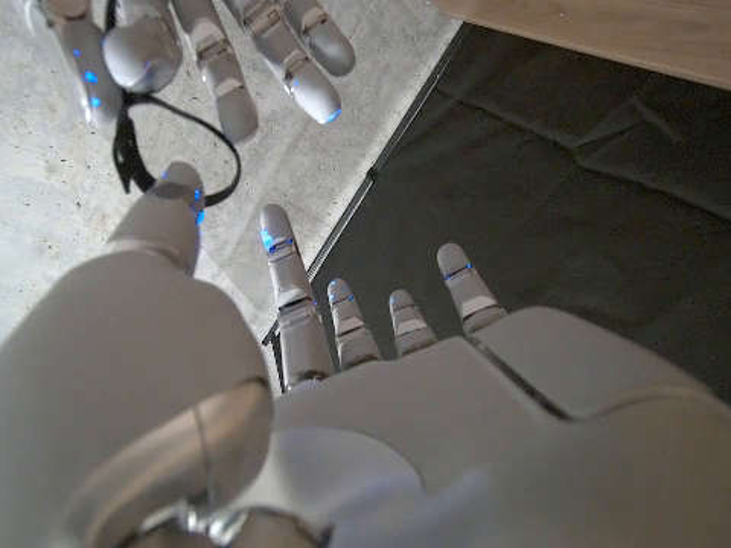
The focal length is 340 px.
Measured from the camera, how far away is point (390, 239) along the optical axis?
77.1 centimetres

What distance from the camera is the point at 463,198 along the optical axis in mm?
667

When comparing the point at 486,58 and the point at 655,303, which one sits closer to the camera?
the point at 655,303

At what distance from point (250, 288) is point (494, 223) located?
67.3cm

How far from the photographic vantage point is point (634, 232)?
480 mm

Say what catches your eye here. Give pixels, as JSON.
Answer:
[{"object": "thin black velcro strap", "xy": [134, 149]}]

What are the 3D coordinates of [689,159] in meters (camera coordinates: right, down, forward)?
(0.369, -0.122, 0.470)

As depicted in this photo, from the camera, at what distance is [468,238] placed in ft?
2.087

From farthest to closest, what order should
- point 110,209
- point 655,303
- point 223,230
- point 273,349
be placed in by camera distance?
point 273,349, point 223,230, point 110,209, point 655,303

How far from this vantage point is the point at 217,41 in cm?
14.2

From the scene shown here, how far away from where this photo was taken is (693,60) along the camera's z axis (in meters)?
0.414

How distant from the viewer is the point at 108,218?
0.694m

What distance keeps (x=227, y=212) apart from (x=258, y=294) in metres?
0.277

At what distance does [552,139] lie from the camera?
1.930 ft

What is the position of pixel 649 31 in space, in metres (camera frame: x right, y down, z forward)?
(0.291, -0.234, 0.420)

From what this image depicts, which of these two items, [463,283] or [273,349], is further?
[273,349]

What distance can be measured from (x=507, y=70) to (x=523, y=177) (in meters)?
0.210

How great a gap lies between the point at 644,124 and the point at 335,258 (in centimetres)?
60.1
